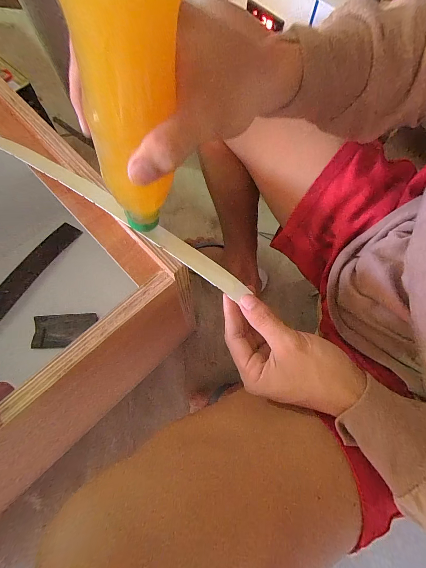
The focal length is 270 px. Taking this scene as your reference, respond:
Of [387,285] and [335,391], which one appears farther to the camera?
[387,285]

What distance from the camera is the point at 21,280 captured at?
2.166 ft

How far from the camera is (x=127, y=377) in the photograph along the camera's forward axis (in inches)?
23.93

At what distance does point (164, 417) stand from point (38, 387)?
0.38 meters

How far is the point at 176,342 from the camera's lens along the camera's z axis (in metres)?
0.63

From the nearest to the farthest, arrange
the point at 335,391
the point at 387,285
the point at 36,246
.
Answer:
1. the point at 335,391
2. the point at 387,285
3. the point at 36,246

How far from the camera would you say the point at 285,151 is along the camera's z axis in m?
0.34

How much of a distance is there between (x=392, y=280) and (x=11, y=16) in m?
1.67

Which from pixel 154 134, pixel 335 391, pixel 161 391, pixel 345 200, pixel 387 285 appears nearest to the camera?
pixel 154 134

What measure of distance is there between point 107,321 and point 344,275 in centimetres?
28.1

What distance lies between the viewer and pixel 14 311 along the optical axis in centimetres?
62.1

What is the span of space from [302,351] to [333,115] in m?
0.21

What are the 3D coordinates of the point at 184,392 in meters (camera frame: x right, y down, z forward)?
(-0.063, 0.243, 0.595)

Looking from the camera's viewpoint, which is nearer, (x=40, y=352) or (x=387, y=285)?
(x=387, y=285)

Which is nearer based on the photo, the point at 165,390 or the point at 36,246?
the point at 165,390

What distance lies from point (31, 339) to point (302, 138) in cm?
66.9

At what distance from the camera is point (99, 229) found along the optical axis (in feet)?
0.99

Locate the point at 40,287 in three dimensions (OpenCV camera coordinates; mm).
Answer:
(-415, 8, 641)

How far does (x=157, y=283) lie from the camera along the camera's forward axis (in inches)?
11.17

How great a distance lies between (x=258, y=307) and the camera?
24.5cm

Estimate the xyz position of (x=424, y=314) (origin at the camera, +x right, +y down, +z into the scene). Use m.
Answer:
(0.193, 0.027, 0.243)

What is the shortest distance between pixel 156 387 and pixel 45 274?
1.267 feet

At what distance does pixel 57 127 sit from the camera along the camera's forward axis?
2.902 ft
